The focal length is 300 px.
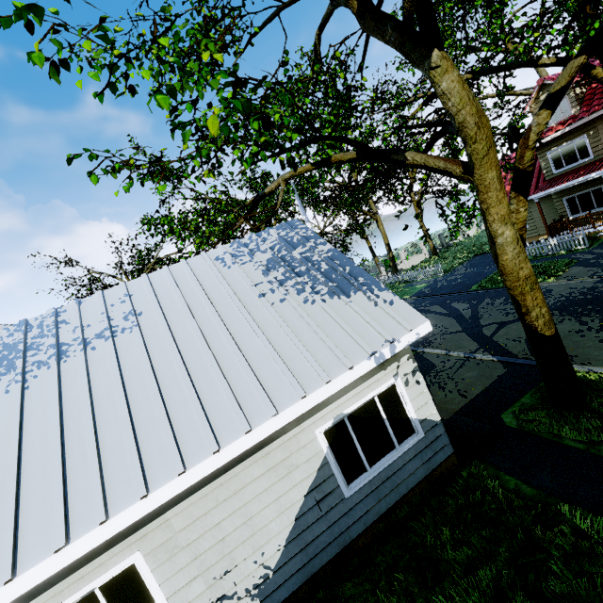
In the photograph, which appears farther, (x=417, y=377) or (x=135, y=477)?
(x=417, y=377)

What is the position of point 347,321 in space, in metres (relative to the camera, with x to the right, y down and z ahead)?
(0.88, 0.39, 5.84)

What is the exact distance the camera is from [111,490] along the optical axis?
401 centimetres

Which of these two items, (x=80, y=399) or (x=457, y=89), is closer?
(x=80, y=399)

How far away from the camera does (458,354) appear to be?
37.0ft

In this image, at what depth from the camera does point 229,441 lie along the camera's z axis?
172 inches

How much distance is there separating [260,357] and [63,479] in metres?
3.16

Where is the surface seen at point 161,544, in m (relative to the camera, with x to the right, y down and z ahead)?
(-2.03, 3.53, 4.38)

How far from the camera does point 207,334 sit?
5828 mm

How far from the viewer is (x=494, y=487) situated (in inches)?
221

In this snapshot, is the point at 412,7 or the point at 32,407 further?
the point at 412,7

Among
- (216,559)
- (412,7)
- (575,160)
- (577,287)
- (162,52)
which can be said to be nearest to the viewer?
(216,559)

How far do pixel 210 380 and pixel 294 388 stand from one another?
1.45 meters

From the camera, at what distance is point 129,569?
14.0ft

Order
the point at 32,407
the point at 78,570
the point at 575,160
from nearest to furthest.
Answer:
the point at 78,570 < the point at 32,407 < the point at 575,160

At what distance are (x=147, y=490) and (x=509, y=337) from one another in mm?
11863

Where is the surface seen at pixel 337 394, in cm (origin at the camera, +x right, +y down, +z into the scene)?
(66, 170, 551)

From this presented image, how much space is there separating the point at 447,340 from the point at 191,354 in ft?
36.6

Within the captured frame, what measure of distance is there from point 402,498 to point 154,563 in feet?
14.3

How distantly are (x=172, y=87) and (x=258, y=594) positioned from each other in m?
6.93

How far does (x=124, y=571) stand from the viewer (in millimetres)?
4242

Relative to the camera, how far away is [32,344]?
19.4 ft

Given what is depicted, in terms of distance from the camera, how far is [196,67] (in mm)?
3656
